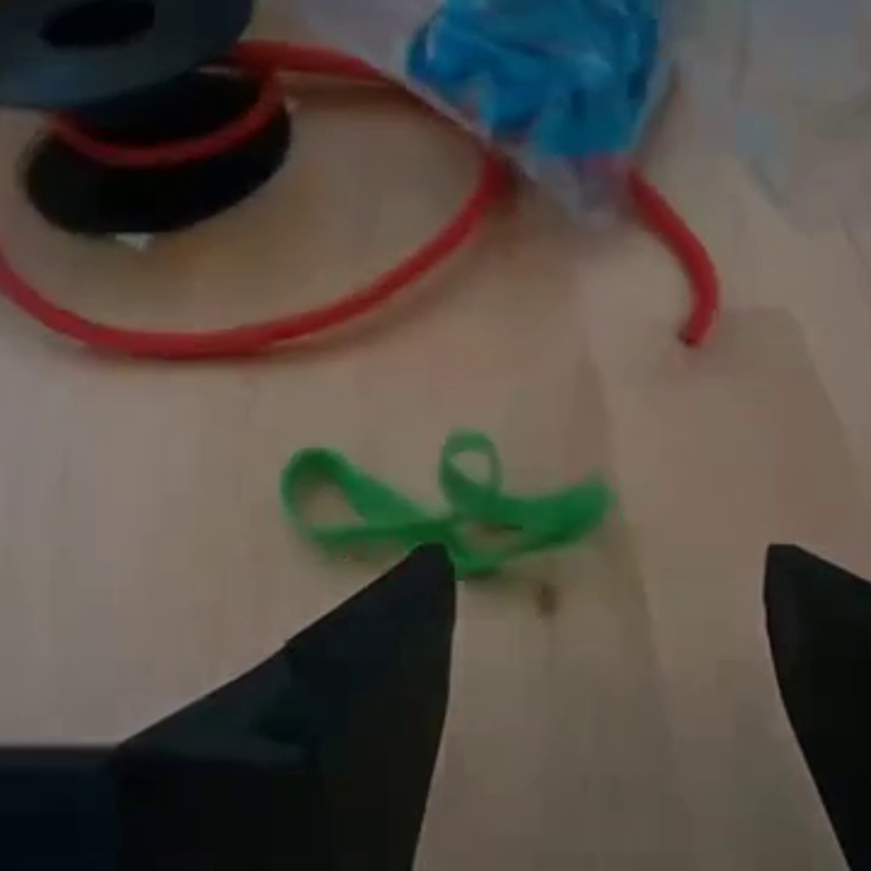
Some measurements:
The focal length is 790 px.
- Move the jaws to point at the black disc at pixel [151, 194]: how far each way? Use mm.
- left 105mm, up 48mm
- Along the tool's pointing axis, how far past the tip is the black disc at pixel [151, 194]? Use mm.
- approximately 97mm
